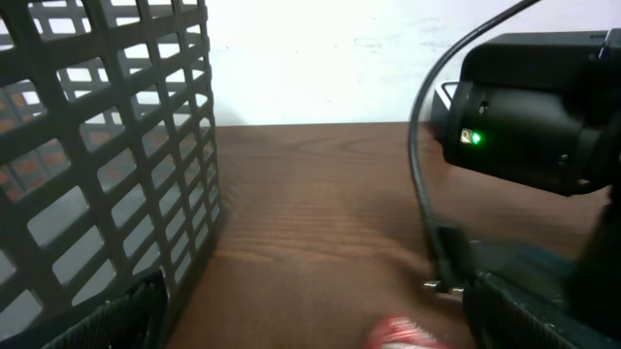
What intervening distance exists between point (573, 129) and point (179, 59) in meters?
0.216

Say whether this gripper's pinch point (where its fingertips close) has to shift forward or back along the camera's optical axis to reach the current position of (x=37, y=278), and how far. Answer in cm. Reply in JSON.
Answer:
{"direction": "forward", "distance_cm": 2.0}

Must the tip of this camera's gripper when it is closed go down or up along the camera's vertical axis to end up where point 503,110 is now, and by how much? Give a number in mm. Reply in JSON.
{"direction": "up", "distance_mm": 63}

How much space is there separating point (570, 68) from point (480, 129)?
0.039 meters

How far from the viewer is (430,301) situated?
27.5cm

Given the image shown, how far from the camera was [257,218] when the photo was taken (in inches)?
14.76

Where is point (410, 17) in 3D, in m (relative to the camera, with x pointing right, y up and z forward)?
(0.160, 0.257, 0.511)

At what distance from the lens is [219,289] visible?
292mm

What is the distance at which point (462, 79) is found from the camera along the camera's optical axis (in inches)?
5.98

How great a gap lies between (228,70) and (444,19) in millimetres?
376

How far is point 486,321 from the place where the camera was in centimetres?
8.3

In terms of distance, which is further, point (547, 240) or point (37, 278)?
point (547, 240)

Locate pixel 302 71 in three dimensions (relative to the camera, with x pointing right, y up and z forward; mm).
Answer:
(-19, 184, 557)

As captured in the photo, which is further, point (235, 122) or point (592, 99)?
point (235, 122)

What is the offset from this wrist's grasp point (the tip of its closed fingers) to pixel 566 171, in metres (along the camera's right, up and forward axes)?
(0.109, 0.036, 0.037)

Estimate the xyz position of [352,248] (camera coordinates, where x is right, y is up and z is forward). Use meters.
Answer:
(0.042, -0.077, 0.331)

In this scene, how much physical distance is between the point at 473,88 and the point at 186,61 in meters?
0.179

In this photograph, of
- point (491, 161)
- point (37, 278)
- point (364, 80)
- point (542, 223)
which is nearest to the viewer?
point (37, 278)

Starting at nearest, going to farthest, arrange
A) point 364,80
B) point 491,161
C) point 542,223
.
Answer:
1. point 491,161
2. point 542,223
3. point 364,80

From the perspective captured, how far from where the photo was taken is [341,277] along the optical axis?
0.299 m

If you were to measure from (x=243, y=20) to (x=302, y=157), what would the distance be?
0.812ft

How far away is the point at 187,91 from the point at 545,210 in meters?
0.412

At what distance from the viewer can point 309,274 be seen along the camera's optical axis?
0.303 meters

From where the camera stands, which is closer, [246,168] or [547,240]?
[547,240]

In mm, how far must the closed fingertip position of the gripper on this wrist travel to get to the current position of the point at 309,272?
219

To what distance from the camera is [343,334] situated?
9.92 inches

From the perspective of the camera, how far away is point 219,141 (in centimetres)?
55.4
